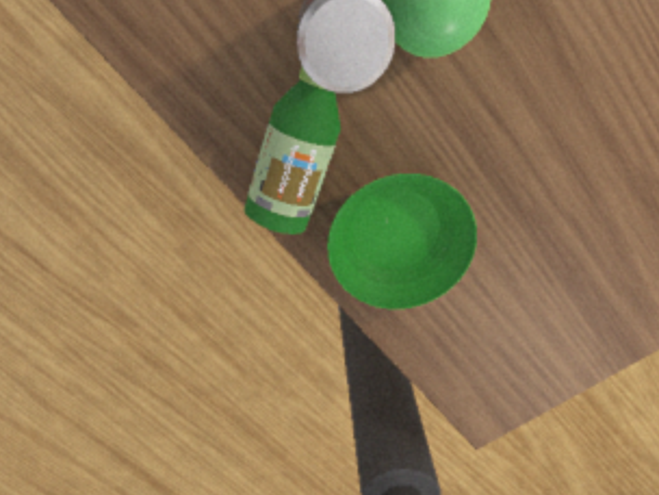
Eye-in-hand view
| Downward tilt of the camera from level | 65° |
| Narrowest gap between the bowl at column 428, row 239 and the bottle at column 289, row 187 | 0.02 meters |
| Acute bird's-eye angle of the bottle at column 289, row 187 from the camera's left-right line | 71° |
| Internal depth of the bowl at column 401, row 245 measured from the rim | 0.03 meters |
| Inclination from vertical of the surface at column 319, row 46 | 90° |
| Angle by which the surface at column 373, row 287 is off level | 53° |
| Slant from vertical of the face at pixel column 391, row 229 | 90° |
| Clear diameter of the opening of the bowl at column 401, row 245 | 0.12 meters |
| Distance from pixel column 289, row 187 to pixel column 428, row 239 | 0.15 meters |
